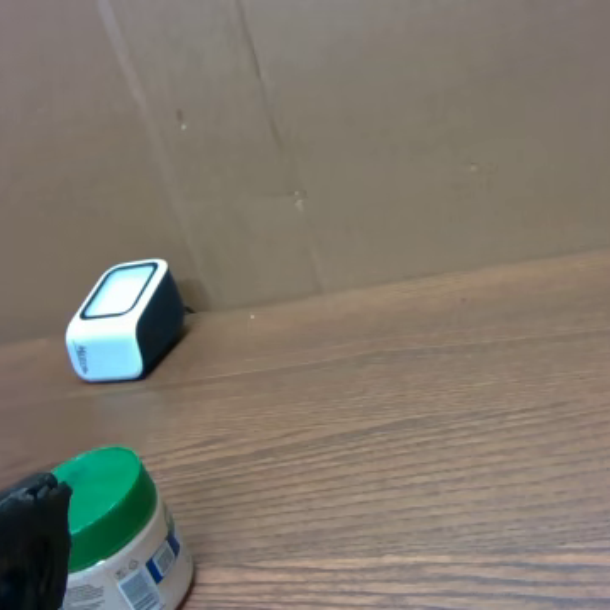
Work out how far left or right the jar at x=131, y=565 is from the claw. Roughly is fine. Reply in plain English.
For the fingers to line up with the jar at x=131, y=565, the hand should shift 0.12 meters left.
